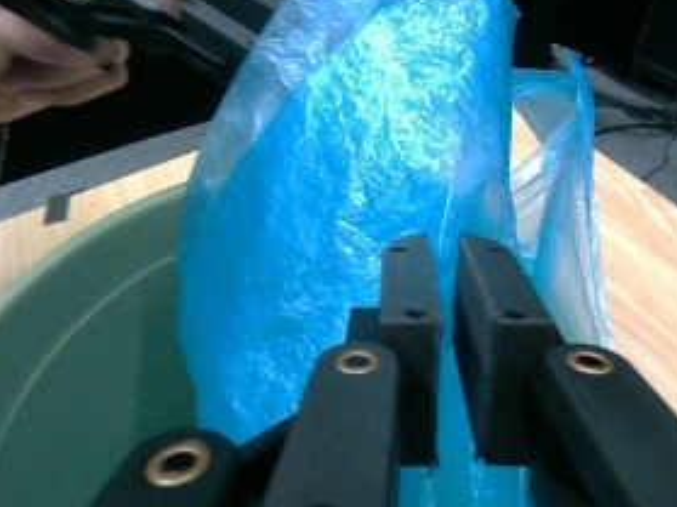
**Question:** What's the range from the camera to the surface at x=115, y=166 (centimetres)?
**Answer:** Roughly 149.3 centimetres.

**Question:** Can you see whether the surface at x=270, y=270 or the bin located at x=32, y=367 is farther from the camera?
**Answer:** That's the bin located at x=32, y=367.

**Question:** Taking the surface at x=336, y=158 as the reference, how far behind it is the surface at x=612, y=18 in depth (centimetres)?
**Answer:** Roughly 130.7 centimetres.

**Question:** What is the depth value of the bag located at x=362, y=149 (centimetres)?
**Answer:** The bag located at x=362, y=149 sits about 12.9 centimetres away.

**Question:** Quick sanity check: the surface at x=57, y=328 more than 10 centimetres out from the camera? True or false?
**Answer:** true

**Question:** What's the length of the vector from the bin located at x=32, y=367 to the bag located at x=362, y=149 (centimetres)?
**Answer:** 17.1 centimetres or so.

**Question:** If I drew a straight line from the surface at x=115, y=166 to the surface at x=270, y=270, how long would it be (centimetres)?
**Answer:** Looks like 149.9 centimetres.

